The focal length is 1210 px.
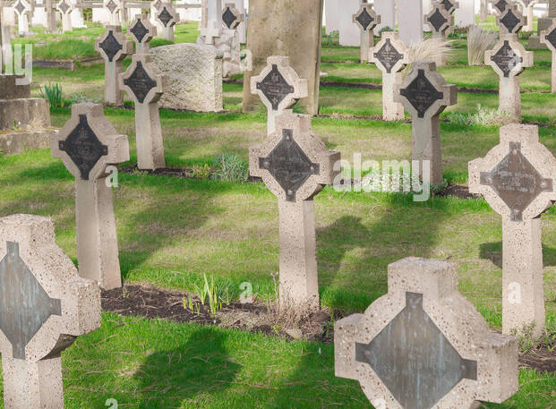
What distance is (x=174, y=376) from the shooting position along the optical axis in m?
7.36

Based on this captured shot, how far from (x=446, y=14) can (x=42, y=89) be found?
1063cm

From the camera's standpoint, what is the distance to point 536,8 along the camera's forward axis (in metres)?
40.7

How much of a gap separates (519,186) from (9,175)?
25.2 feet

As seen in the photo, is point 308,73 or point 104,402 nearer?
point 104,402

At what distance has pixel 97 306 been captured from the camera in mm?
5034

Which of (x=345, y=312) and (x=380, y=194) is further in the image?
(x=380, y=194)

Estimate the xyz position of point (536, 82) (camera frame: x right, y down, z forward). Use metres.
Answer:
(4.73, -2.23, 21.91)

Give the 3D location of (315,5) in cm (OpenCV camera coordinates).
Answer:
(55, -290, 1772)

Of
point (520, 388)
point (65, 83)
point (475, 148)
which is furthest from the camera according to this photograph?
point (65, 83)

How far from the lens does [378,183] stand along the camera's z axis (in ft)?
41.2

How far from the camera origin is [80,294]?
16.3 ft

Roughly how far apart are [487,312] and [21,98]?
8.83 m

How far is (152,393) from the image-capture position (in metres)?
7.08

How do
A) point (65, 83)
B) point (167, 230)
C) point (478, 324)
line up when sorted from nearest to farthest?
1. point (478, 324)
2. point (167, 230)
3. point (65, 83)

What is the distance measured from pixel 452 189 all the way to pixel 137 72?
151 inches

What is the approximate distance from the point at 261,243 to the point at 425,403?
6.45 metres

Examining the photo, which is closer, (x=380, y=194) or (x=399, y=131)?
(x=380, y=194)

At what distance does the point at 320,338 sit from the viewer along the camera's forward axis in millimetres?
8026

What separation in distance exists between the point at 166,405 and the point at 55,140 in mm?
3258

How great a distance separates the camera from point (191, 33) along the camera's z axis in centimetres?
3268

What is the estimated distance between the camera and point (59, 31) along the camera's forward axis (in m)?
33.9

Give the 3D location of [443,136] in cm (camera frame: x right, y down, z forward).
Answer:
(219, -90, 1590)
